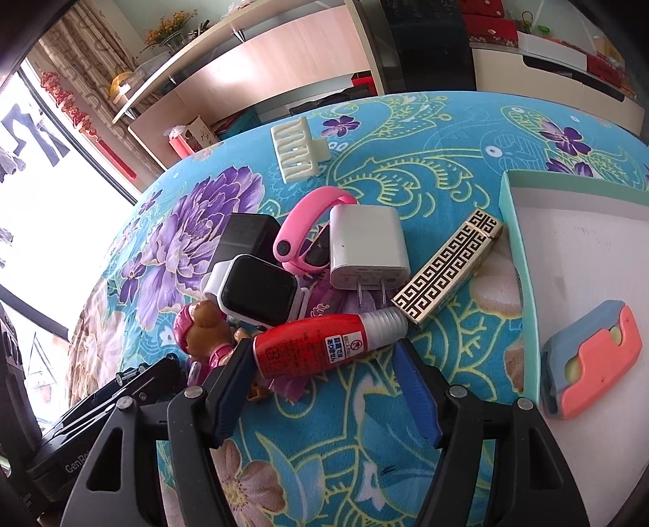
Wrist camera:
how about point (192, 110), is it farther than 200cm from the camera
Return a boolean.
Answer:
False
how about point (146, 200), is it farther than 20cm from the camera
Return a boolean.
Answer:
True
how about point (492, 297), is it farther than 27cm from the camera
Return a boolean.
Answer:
False
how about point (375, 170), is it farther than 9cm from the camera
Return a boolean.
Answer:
True
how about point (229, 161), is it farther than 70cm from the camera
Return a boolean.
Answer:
False
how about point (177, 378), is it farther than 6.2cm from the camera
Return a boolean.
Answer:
True
